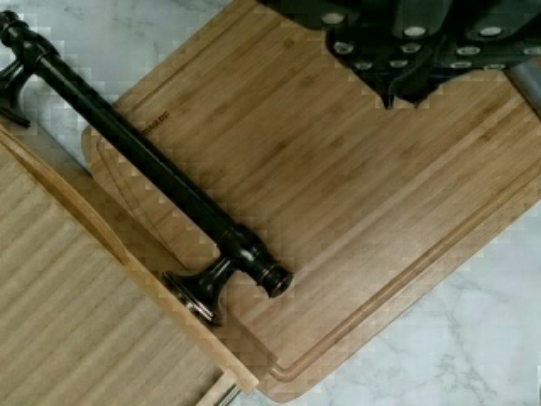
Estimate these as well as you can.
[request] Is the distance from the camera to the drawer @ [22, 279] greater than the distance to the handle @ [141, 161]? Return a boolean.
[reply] True
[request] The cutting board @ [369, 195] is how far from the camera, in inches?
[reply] About 16.8 in
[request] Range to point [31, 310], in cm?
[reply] About 44.6 cm
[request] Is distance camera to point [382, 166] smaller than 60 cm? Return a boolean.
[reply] True
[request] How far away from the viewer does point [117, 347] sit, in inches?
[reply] About 17.0 in
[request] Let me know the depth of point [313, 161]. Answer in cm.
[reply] About 43.5 cm
